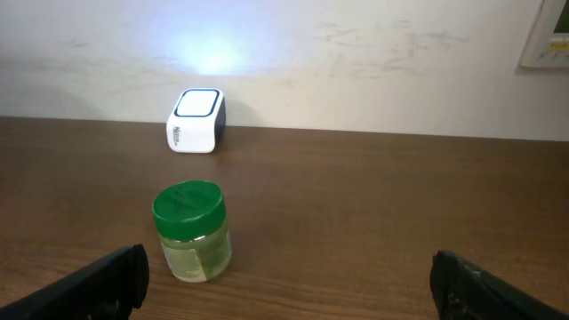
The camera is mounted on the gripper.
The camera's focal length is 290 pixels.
what is distance of the green-lidded jar to the camera
(in metres) No need to be exact.
Around 0.26 metres
Please work out how wide the green-lidded jar is. (in metres) No need to be exact.
Around 0.06 metres
What's the span of the green-lidded jar along its longest direction? (in metres) No need to be exact.
Around 0.10 metres
